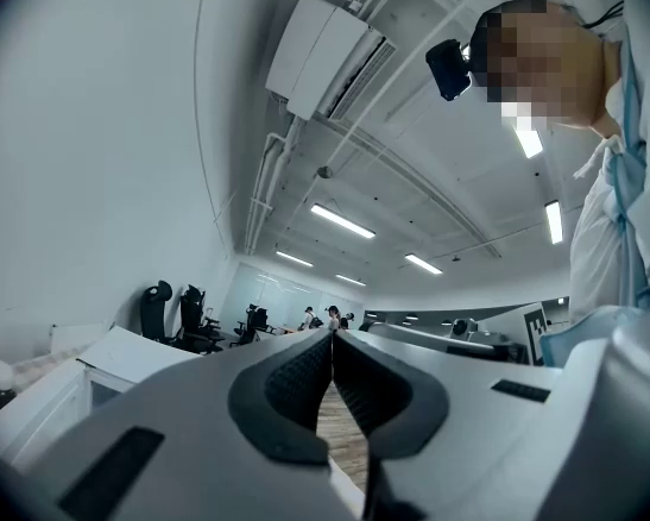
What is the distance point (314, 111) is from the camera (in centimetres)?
137.3

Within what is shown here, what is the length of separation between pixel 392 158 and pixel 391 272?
12.858ft

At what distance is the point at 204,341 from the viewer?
2.137 metres

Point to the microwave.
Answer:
(107, 357)

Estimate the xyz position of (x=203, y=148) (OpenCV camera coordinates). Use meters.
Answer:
(-1.051, -0.936, 1.208)

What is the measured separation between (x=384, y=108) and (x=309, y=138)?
126.2cm

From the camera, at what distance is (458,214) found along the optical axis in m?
2.697

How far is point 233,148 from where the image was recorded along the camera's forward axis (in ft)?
5.857

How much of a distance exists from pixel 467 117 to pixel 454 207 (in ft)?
5.052

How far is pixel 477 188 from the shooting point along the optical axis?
2156mm

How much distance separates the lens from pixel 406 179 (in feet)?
7.791

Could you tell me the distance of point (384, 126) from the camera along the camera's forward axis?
186.6 centimetres

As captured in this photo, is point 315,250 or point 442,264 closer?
point 442,264

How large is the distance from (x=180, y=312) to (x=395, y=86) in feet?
13.312

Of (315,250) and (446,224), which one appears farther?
(315,250)

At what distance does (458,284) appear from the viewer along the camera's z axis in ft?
13.333

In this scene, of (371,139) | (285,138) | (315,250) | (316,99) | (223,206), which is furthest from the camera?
(315,250)

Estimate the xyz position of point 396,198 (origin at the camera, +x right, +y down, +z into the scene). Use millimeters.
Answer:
(1299, -1133, 3004)
